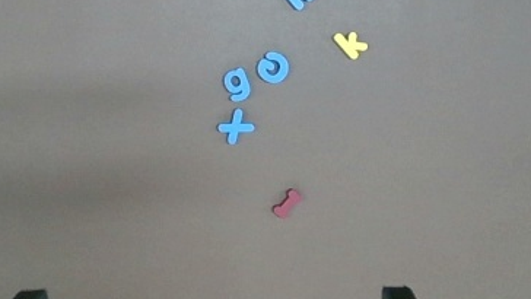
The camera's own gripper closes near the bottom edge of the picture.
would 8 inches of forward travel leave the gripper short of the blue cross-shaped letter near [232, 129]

Yes

